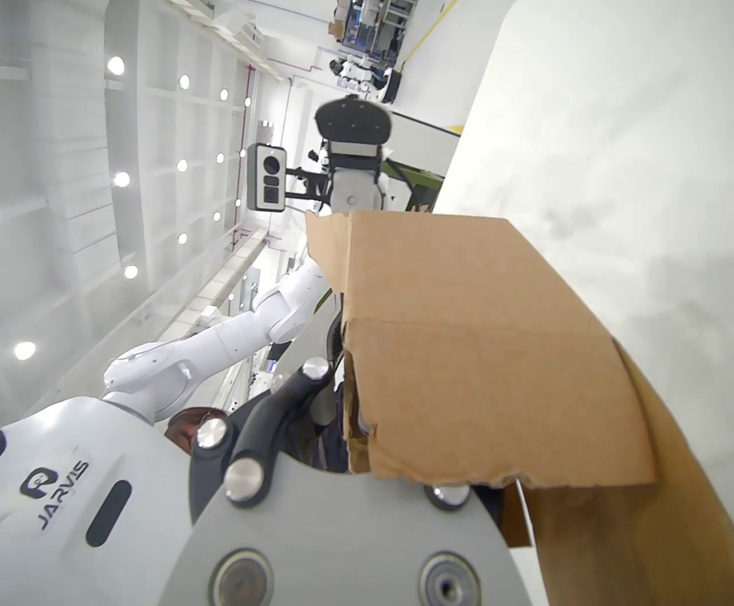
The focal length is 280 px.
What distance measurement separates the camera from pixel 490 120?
415 millimetres

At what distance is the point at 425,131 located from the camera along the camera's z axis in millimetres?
1369

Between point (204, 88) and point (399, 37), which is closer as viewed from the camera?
point (399, 37)

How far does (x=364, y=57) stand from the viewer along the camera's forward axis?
4069 millimetres

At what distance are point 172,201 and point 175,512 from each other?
6087 millimetres

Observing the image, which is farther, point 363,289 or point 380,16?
point 380,16

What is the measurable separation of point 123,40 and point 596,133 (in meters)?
5.878

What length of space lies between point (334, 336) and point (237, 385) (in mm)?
6233

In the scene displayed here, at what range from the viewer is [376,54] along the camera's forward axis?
159.86 inches

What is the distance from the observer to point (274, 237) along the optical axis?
264.91 inches

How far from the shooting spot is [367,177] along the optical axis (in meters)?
0.252

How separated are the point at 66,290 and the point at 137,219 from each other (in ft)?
4.819

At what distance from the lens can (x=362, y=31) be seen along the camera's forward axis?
4083 millimetres

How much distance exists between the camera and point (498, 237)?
118mm

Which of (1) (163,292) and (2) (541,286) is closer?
(2) (541,286)

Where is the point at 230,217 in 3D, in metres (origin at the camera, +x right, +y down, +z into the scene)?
(-3.249, -1.742, 6.997)

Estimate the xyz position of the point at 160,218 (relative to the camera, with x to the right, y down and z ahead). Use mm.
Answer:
(-3606, -1225, 4901)

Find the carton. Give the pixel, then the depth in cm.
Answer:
(488, 373), 6.7 cm
